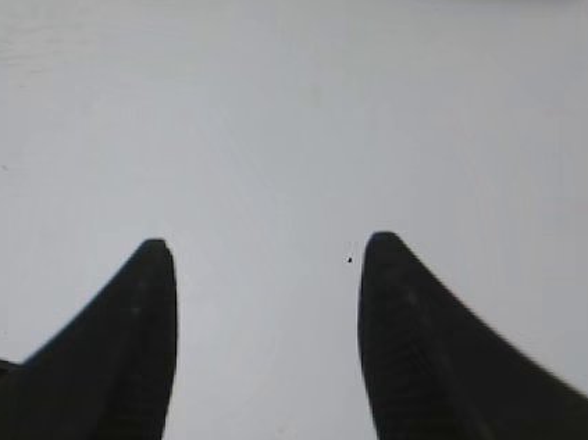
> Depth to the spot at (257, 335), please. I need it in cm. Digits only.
35.4
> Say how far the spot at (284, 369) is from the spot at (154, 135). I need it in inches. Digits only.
6.7
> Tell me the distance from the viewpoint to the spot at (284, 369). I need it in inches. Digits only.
13.6
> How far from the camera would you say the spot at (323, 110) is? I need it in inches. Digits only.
17.0
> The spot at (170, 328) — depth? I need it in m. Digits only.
0.113
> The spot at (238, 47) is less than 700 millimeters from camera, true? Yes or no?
yes
